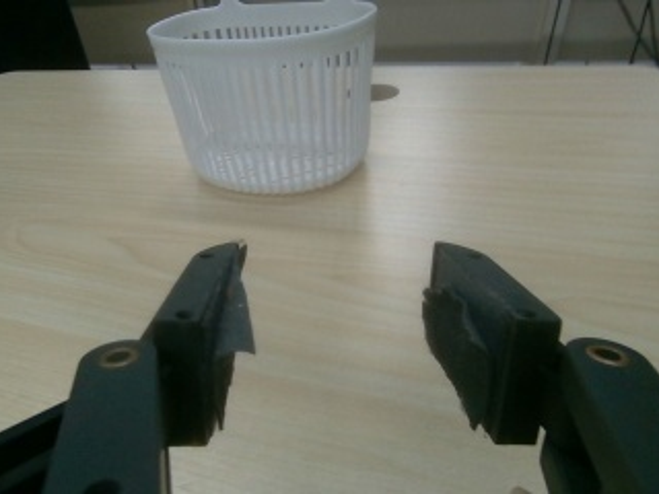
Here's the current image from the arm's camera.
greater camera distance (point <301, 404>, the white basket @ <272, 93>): The white basket @ <272, 93>.
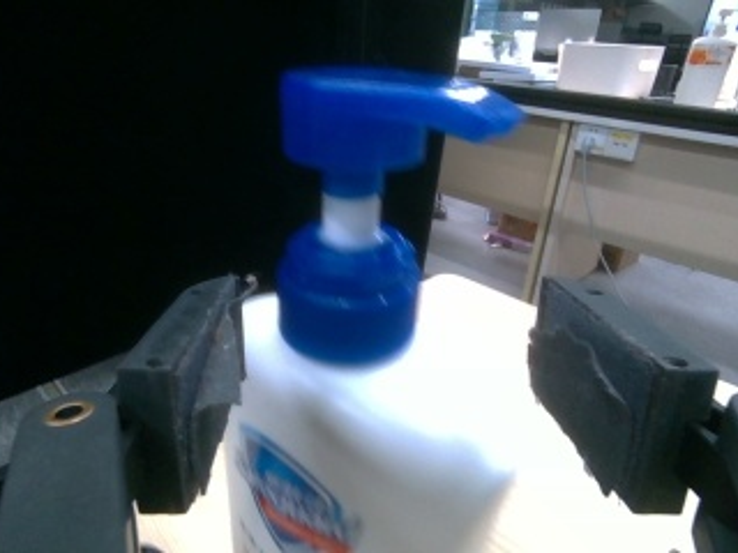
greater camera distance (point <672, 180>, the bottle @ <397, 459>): Point <672, 180>.
